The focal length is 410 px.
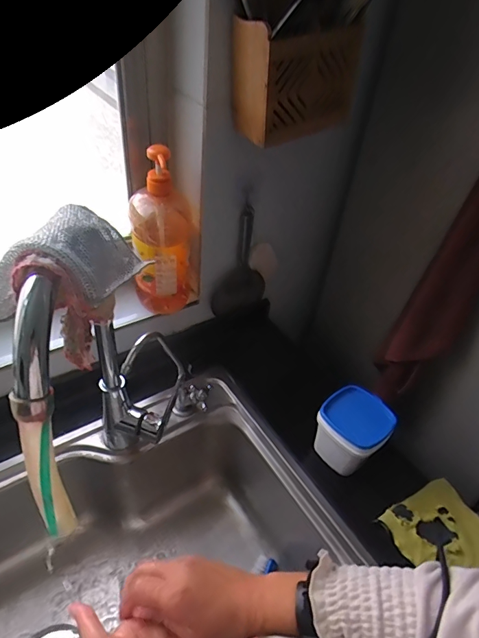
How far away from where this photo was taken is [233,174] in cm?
61.9

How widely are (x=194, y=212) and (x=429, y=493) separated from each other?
1.836ft

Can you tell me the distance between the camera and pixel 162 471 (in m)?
0.80

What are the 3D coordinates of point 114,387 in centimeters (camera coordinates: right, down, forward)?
(-17.2, 9.4, 56.5)

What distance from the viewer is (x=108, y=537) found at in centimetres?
74.2

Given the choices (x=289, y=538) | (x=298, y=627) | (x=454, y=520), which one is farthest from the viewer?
(x=289, y=538)

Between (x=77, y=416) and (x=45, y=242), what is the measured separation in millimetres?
468

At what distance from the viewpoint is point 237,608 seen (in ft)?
1.17

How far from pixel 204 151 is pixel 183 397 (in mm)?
387

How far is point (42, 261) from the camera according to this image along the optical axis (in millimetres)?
287

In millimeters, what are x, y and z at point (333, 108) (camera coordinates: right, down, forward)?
(124, -278, 544)

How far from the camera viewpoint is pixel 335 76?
1.666ft

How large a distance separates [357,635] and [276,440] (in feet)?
1.16

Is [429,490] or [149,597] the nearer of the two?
[149,597]

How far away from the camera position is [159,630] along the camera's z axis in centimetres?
35.9

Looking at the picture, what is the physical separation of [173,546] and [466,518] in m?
0.48

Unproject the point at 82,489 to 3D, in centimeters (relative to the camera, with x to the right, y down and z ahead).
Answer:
(-24.8, 26.9, 64.9)

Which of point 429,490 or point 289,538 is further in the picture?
point 289,538

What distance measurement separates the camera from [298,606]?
352 mm

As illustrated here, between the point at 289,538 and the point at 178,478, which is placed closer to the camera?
the point at 289,538

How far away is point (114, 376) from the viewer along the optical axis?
1.833 ft

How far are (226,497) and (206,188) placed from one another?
558mm

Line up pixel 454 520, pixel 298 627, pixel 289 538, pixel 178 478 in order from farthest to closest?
pixel 178 478 > pixel 289 538 > pixel 454 520 > pixel 298 627
